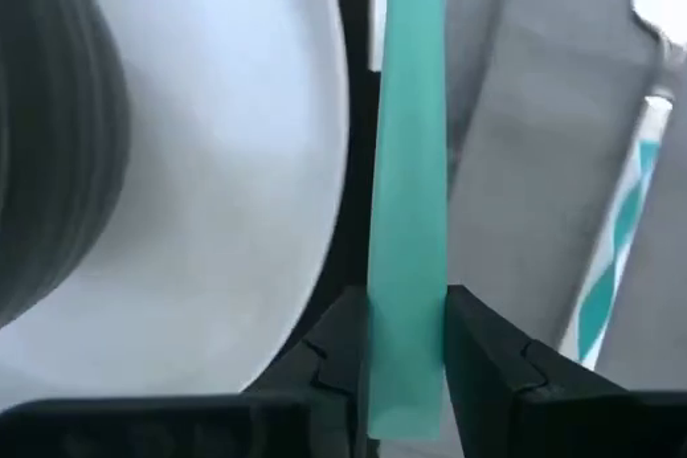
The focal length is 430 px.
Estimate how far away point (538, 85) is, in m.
0.13
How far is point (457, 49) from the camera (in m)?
0.14
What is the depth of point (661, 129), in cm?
13.2
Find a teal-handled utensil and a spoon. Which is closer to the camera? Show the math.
Teal-handled utensil: pixel (405, 172), depth: about 9.9 cm
Spoon: pixel (629, 225), depth: about 13.8 cm
Compare the depths: 9.9 < 13.8
Answer: teal-handled utensil
